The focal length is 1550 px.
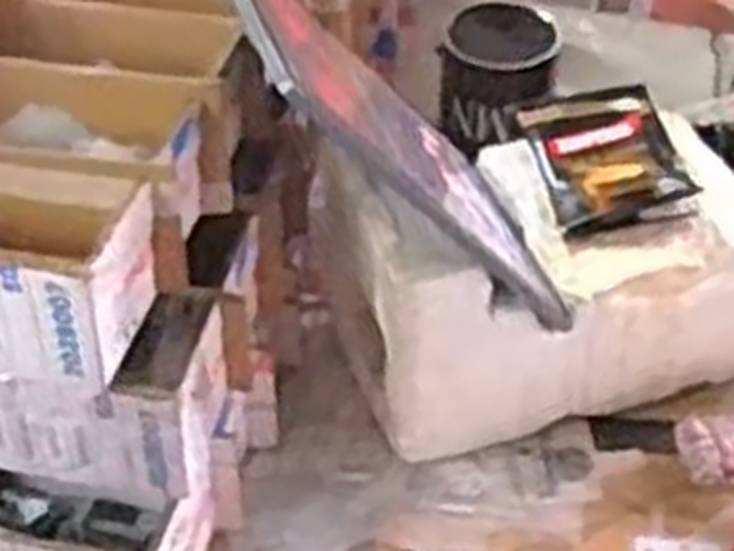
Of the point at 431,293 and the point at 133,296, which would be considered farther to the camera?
the point at 431,293

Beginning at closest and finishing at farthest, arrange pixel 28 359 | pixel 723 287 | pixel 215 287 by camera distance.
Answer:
pixel 28 359 → pixel 215 287 → pixel 723 287

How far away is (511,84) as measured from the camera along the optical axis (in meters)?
1.047

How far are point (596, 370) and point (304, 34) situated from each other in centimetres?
26.1

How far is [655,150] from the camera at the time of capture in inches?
35.36

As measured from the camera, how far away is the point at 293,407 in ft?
3.022

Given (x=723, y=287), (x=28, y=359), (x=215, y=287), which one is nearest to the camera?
(x=28, y=359)

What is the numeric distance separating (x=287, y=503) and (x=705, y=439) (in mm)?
239

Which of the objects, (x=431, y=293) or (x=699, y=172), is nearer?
(x=431, y=293)

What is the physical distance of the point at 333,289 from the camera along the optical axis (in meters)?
0.956

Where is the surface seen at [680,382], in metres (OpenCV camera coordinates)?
(0.181, 0.062, 0.901)

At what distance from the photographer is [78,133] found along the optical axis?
0.783 meters

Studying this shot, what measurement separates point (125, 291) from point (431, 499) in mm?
247

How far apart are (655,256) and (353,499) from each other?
0.216m

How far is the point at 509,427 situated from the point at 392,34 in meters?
0.353

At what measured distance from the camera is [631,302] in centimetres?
85.6

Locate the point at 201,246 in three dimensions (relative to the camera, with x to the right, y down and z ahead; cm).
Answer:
(-8.5, -1.5, 79.4)

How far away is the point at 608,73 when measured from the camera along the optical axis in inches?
45.83

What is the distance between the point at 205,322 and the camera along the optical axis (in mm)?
768

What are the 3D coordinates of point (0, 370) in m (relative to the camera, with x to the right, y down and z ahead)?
(-0.170, 0.044, 0.719)

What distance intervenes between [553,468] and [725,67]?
1.440 ft

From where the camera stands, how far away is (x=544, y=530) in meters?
0.859

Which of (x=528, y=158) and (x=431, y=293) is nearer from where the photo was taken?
(x=431, y=293)
